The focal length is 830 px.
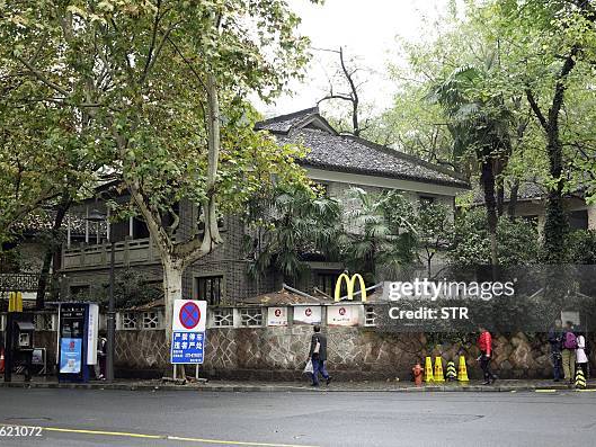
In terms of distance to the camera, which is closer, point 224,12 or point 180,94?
point 224,12

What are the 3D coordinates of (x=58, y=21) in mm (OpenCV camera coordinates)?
(-6037, -5074, 20989)

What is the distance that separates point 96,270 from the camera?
38.8 metres

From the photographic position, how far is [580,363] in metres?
23.4

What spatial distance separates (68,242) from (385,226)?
1693cm

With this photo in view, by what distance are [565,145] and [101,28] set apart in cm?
1546

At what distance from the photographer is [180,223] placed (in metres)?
34.8

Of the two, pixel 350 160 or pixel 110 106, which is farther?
pixel 350 160

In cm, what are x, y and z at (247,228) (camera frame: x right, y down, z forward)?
(-190, 17, 3118)

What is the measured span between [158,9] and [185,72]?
417 centimetres

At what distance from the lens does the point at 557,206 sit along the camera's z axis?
88.7ft

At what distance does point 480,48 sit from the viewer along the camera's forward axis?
40312mm

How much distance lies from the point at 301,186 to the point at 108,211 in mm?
11910

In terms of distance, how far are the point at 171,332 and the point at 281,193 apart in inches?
311

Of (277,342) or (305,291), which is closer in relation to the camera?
(277,342)

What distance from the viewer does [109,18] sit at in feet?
63.4

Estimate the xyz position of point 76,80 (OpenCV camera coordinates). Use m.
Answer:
(-6.67, -4.30, 25.05)

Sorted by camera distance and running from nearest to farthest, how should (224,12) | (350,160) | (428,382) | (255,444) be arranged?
(255,444), (224,12), (428,382), (350,160)

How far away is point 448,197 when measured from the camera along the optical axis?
3807cm

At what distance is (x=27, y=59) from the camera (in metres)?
23.8

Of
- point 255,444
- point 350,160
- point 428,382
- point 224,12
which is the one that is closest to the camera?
point 255,444

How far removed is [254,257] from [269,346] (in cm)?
666

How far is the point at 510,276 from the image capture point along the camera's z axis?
1032 inches
